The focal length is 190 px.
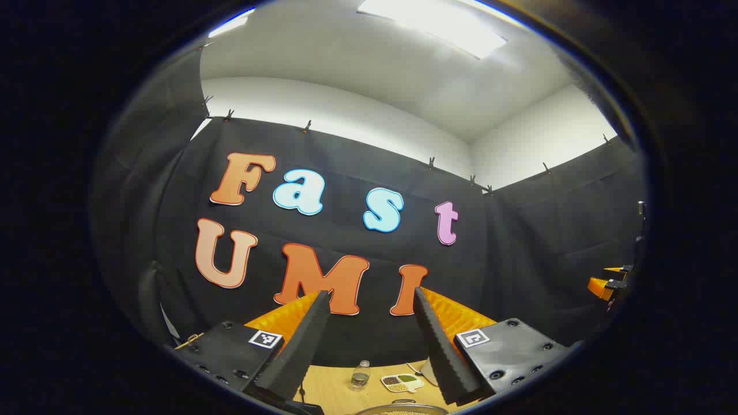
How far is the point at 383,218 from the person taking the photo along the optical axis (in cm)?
71.8

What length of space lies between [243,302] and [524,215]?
1537 mm

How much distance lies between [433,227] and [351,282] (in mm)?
421

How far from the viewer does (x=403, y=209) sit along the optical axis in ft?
2.435

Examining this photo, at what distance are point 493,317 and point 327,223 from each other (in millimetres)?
983

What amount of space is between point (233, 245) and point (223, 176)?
37.5cm

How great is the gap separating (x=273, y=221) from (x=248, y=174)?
27.9 centimetres

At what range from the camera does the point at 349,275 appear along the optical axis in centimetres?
66.2

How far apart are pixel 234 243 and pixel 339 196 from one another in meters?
0.510

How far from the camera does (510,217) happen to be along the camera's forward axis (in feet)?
2.605

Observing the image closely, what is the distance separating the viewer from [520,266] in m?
0.707

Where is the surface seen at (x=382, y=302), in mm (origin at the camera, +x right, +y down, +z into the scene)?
(60, 418, 657)

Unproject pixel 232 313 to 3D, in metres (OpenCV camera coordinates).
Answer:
(-0.577, 0.500, 0.506)

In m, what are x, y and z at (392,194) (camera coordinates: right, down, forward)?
(0.104, -0.076, 0.749)

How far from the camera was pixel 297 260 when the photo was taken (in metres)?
0.649

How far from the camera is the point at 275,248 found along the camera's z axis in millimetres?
648

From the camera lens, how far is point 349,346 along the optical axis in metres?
0.584

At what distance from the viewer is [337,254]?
2.201 ft
